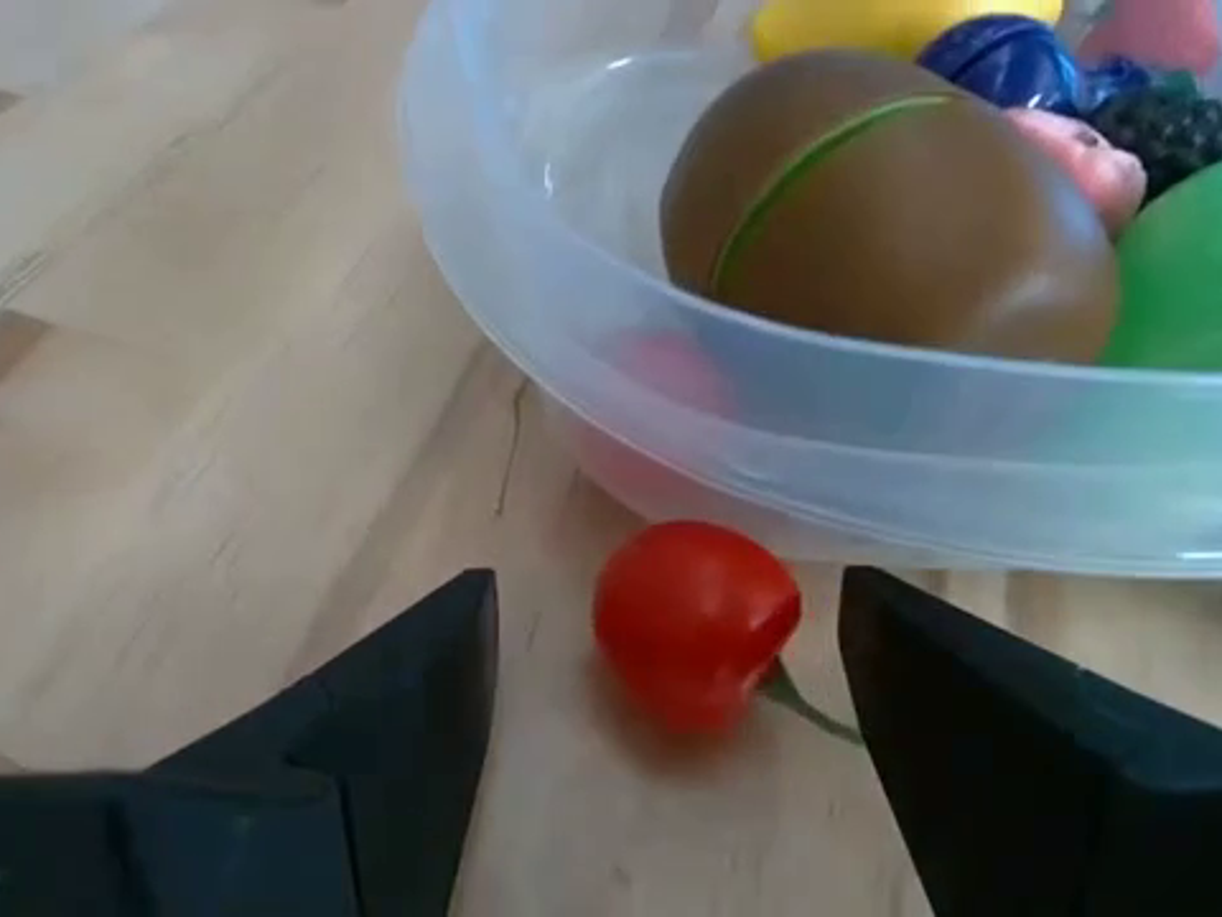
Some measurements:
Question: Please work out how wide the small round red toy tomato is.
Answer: ~2.4cm

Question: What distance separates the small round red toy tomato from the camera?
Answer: ~9.9cm

